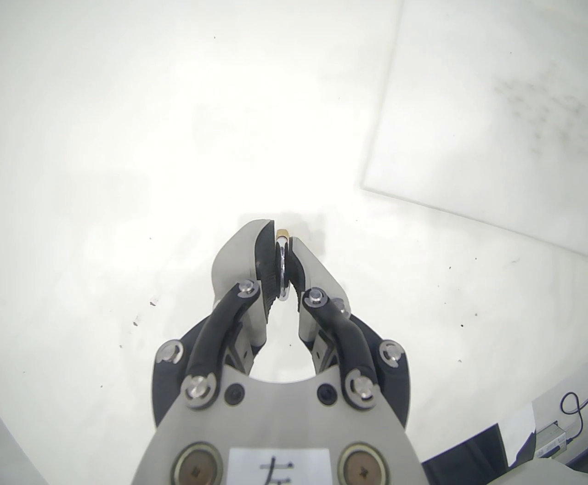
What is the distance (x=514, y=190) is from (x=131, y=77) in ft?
1.08

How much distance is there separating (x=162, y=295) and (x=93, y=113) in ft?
0.52

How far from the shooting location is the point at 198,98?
16.8 cm

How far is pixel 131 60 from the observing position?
0.16m

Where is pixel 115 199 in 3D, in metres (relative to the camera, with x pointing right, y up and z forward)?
(-0.139, 0.035, 0.174)

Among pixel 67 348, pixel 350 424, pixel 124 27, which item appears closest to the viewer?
pixel 350 424

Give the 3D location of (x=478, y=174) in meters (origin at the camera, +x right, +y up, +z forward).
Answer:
(0.159, 0.056, 0.172)

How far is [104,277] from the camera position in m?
0.18

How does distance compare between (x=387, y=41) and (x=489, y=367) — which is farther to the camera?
(x=489, y=367)

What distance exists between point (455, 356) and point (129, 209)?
1.015 feet

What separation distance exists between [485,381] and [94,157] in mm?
400

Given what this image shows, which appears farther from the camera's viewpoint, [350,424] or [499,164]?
[499,164]

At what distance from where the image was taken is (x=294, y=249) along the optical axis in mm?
106

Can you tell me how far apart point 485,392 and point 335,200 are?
0.23 meters

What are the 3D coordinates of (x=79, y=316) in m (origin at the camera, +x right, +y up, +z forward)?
(-0.180, -0.065, 0.182)

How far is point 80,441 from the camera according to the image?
0.19 meters

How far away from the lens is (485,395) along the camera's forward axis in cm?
19.4

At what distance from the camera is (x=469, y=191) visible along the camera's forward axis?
0.17 m

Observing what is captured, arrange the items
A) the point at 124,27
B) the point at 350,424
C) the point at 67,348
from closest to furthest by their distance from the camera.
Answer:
the point at 350,424
the point at 124,27
the point at 67,348

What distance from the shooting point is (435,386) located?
191mm

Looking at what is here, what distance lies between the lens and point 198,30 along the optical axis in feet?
0.53

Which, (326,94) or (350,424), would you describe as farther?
(326,94)

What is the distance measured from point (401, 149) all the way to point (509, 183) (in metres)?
0.10
